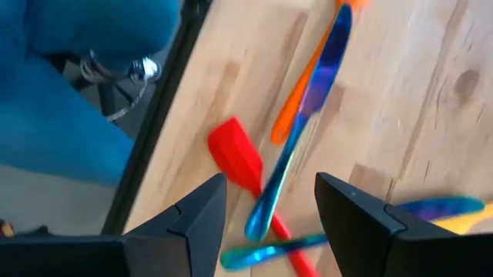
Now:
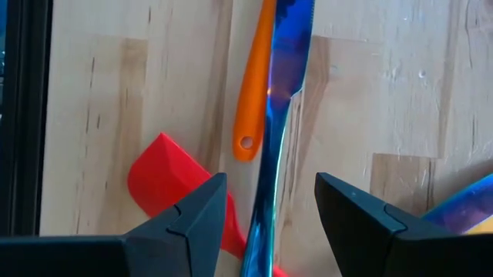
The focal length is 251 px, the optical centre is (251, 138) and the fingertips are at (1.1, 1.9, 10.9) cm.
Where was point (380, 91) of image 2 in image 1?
[369, 127]
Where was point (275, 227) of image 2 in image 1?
[281, 190]
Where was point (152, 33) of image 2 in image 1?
[245, 60]
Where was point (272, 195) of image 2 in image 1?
[283, 171]
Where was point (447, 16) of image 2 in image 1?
[425, 92]
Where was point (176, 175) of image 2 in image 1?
[235, 143]
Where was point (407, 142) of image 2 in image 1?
[380, 163]
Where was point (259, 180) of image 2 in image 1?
[278, 160]
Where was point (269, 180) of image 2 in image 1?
[284, 162]
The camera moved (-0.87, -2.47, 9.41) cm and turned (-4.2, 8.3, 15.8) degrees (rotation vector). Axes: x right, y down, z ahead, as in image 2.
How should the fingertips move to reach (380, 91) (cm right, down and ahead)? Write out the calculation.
In image 1: (369, 127)
Lens distortion: small
With the camera's turn undone = (369, 127) rotated by (4.2, -8.3, -15.8) degrees = (319, 84)
Disparity in x = 319 - 380 = -61 px
Pixels from centre = 319 - 251 = 68 px
Depth = (focal length × move right - pixels from centre × move ahead) / disparity = (251 × (-0.87) - 68 × 9.41) / (-61) = (-218.37 - 639.88) / (-61) = -858.25 / (-61) = 14.1 cm
Right of the camera ≈ 7.4 cm
Down from the camera ≈ -2.7 cm
From the fingertips = (right, down, depth) - fingertips = (7.4, -2.7, 14.1) - (1.1, 1.9, 10.9) = (6.3, -4.6, 3.2) cm
Between the fingers? no
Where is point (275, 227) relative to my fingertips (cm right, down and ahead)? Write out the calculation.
In image 1: (281, 190)
Lens distortion: small
With the camera's turn undone = (281, 190) rotated by (4.2, -8.3, -15.8) degrees = (255, 166)
Disparity in y = 166 - 227 = -61 px
Pixels from centre = 166 - 138 = 28 px
Depth = (focal length × move down - pixels from centre × move ahead) / disparity = (251 × (-2.47) - 28 × 9.41) / (-61) = (-619.97 - 263.48) / (-61) = -883.45 / (-61) = 14.5 cm
Right of the camera = (x - centre x) × depth / focal length = (275 - 251) × 14.5 / 251 = 1.4 cm
Down from the camera = (y - centre y) × depth / focal length = (227 - 138) × 14.5 / 251 = 5.1 cm
From the fingertips = (right, down, depth) - fingertips = (1.4, 5.1, 14.5) - (1.1, 1.9, 10.9) = (0.3, 3.2, 3.6) cm
Between the fingers? no
